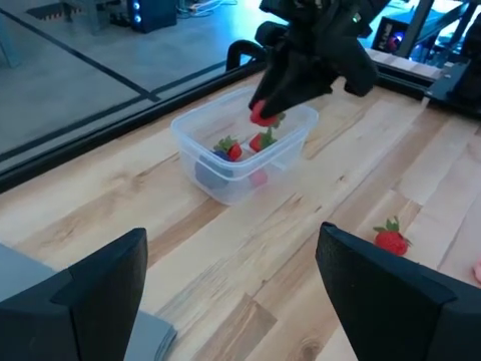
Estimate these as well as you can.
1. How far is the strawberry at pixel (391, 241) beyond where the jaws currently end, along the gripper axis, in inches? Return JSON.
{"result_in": 8.3}
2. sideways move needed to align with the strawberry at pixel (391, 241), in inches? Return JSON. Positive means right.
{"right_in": 7.7}
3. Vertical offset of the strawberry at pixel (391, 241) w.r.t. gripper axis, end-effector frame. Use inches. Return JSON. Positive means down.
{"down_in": 4.8}
